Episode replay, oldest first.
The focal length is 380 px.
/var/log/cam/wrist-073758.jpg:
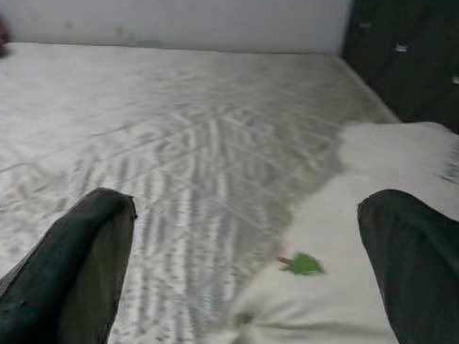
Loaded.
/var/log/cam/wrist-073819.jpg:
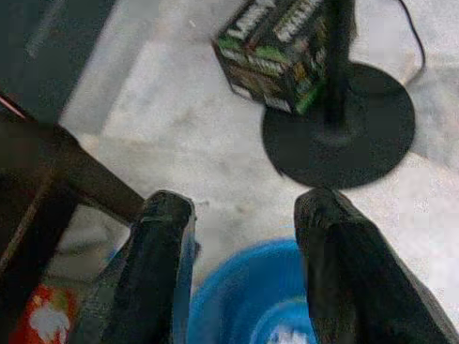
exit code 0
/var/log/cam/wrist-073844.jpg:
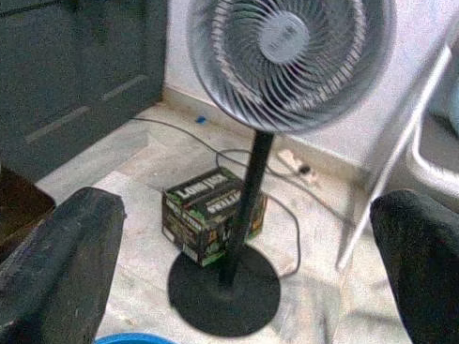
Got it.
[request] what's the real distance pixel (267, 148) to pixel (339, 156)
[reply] Roughly 700 millimetres.
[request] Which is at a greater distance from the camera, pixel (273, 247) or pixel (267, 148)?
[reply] Pixel (273, 247).
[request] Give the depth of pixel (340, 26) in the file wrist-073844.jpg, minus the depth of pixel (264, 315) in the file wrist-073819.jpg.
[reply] -142 millimetres.
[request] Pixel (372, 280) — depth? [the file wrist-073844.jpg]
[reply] Roughly 1016 millimetres.
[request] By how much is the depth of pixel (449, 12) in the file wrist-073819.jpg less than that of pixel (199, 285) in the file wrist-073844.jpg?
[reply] 147 millimetres.
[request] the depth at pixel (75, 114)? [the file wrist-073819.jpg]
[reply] Roughly 929 millimetres.
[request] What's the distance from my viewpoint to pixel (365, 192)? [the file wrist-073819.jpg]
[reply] Roughly 682 millimetres.
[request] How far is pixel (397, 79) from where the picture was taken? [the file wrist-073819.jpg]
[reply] Roughly 748 millimetres.
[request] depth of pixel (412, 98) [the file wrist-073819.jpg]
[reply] Roughly 729 millimetres.
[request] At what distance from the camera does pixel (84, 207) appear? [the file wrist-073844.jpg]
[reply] Roughly 80 millimetres.
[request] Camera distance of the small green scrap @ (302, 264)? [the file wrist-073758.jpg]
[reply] Roughly 439 millimetres.
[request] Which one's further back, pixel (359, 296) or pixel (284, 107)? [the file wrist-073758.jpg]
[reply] Pixel (284, 107).
